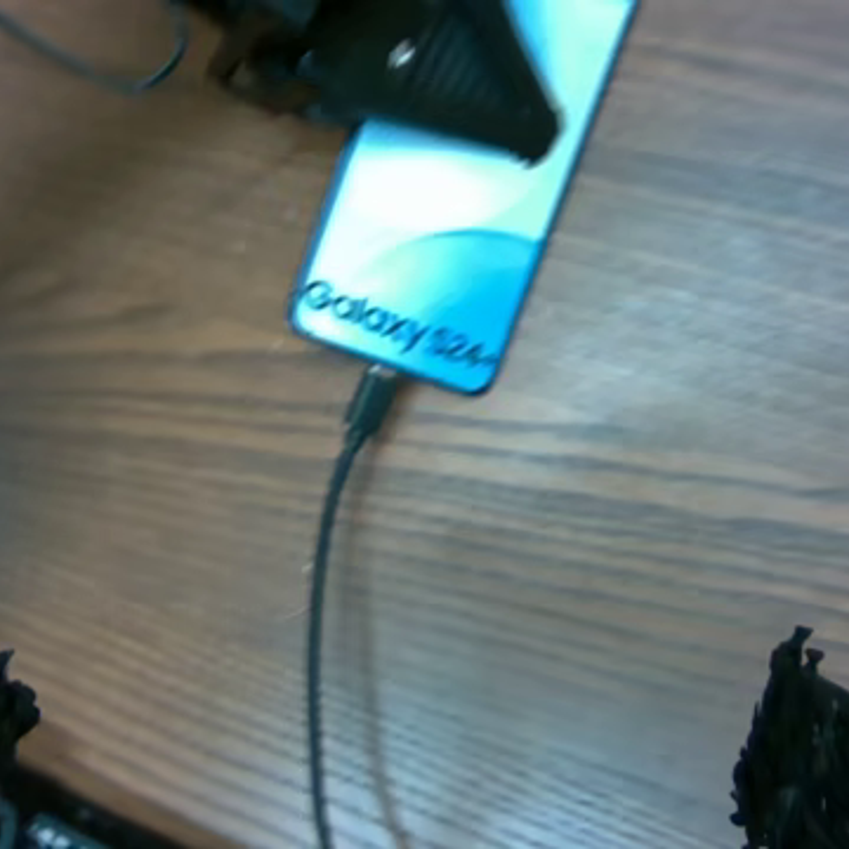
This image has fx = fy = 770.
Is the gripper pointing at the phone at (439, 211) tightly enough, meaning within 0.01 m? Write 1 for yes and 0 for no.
0
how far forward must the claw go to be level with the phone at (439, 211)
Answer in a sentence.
Counting only the direction the gripper points, the phone at (439, 211) is ahead of the jaw tips by 7.7 in.
